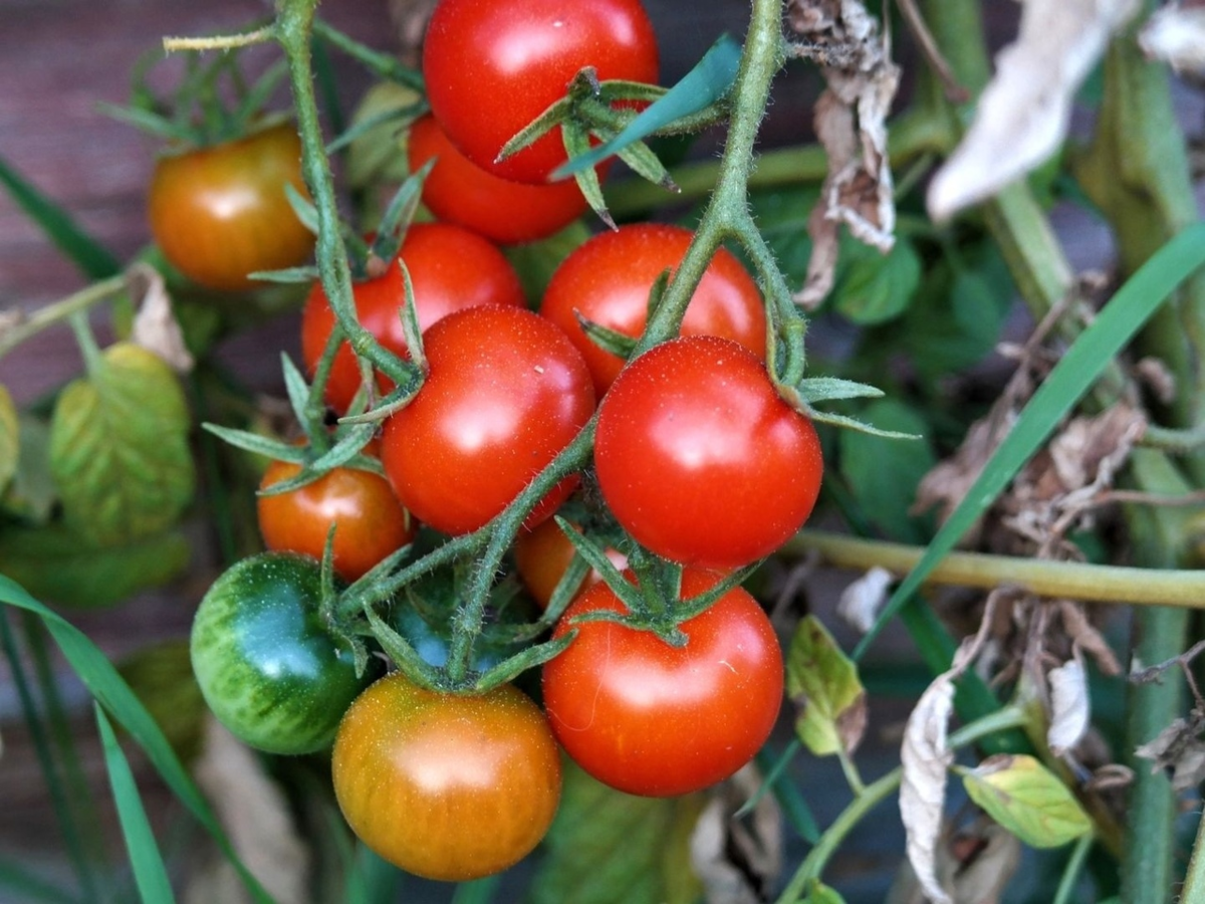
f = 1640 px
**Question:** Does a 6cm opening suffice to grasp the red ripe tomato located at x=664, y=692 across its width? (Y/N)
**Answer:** Y

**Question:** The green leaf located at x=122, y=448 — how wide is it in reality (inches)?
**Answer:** 1in

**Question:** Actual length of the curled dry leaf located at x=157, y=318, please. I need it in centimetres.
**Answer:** 2cm

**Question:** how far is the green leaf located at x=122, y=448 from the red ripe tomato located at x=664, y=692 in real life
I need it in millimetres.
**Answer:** 114mm

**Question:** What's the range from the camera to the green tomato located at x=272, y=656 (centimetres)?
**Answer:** 21cm

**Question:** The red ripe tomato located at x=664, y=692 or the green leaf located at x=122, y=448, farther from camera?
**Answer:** The green leaf

